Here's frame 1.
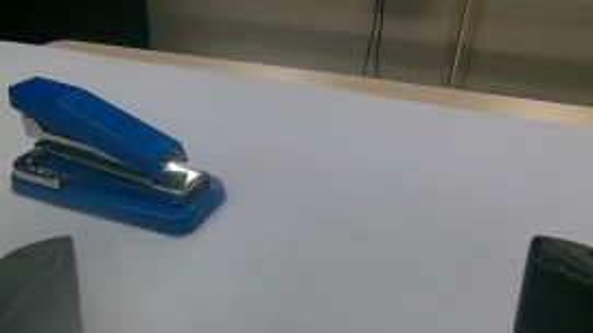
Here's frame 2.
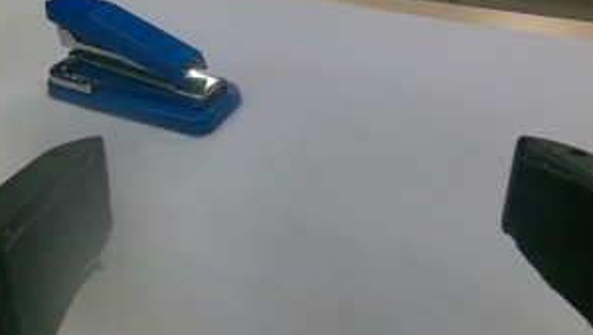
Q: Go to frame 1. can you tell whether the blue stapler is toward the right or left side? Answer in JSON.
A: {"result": "left"}
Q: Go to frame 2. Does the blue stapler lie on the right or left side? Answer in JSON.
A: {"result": "left"}
